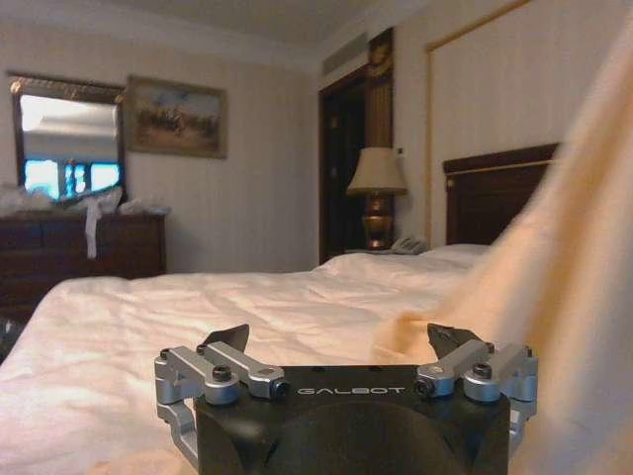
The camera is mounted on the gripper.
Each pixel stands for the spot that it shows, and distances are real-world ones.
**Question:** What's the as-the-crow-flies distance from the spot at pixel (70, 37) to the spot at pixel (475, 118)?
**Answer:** Approx. 3.03 meters

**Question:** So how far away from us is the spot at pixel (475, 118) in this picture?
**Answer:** Approx. 2.34 meters

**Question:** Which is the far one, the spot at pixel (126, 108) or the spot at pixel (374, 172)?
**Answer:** The spot at pixel (126, 108)

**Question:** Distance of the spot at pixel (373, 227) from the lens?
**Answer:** Approx. 2.80 meters

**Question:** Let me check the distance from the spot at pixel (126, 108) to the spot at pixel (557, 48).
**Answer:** Approx. 3.04 meters

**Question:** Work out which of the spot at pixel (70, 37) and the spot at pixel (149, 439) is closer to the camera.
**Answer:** The spot at pixel (149, 439)

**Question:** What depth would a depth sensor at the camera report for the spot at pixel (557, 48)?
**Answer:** Approx. 1.91 meters

